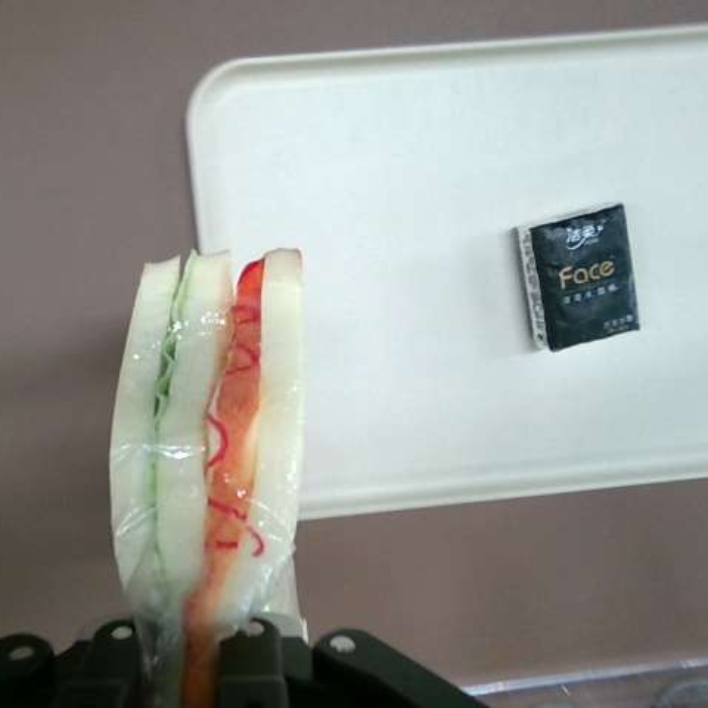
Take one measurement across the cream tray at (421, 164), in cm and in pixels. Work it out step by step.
Real span ≈ 27.5 cm
Edge pixels: (463, 44), (497, 499)
Span in the image = √((497 - 463)² + (499 - 44)²) = 456 px
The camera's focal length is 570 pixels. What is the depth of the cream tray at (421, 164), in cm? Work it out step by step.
Distance from the camera = focal length · real span / span in the image = 570 · 27.5 / 456 = 34.4 cm
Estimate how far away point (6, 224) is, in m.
0.327
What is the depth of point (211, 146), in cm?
32.2
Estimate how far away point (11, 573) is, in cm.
36.8
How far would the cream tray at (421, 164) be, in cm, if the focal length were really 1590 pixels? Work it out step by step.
Distance from the camera = focal length · real span / span in the image = 1590 · 27.5 / 456 = 95.9 cm
